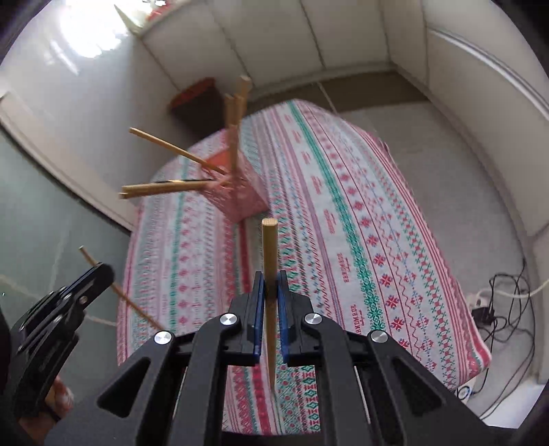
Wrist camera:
Prompt: the camera and point (327, 100) less than 1400 mm apart? Answer yes or no.
Response: yes

Prompt: the camera and point (203, 128) less than 700 mm apart? Answer yes or no.
Response: no

Prompt: the camera and point (370, 254) less than 570 mm apart? Answer yes or no.
Response: yes

Prompt: the camera and point (321, 193) less than 200 mm apart? Answer yes or no.
Response: no

Prompt: the camera and point (96, 180) less than 300 mm apart? Answer yes or no.
Response: no

Prompt: the camera and point (260, 256) less than 200 mm apart? Answer yes or no.
Response: no

Prompt: camera to point (218, 269) distance pls
I need it in millimetres. A rough figure will do. Reply in plain English.
Response: The camera sees point (218, 269) at a depth of 331 mm.

